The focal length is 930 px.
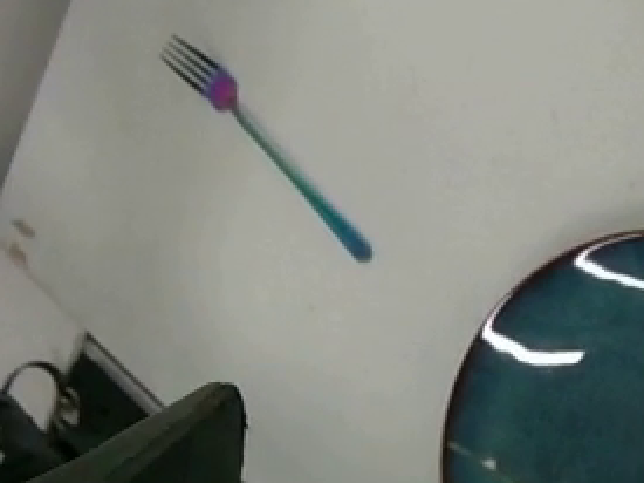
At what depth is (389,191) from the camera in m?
0.515

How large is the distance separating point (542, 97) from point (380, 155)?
0.340 ft

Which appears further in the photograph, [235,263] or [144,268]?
[144,268]

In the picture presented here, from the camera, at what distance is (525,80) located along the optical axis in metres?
0.464

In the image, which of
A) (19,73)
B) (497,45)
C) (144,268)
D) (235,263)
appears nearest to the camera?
(497,45)

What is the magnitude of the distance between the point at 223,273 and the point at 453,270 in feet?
0.566

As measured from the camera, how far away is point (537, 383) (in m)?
0.421

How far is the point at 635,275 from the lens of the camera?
1.277 ft

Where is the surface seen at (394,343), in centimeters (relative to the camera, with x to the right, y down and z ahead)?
(4.0, 5.5, 50.3)

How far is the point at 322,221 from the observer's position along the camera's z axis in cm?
54.6

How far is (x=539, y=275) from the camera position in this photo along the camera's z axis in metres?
0.416

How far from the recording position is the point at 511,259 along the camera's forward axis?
459 mm

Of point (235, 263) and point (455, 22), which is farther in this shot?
point (235, 263)

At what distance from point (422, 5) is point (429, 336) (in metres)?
0.182

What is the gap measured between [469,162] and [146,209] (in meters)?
0.258

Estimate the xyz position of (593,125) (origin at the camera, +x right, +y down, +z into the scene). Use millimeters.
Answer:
(131, -56, 436)

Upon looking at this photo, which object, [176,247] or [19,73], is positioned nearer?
[176,247]

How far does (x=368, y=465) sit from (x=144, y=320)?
0.685 ft

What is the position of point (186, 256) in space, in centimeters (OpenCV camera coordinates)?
(-8.5, 1.0, 62.1)

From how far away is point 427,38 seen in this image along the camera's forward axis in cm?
50.8

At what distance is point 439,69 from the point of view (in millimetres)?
501

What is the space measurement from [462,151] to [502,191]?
3.4cm

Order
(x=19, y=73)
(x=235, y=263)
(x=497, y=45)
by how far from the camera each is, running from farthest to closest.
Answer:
(x=19, y=73) → (x=235, y=263) → (x=497, y=45)
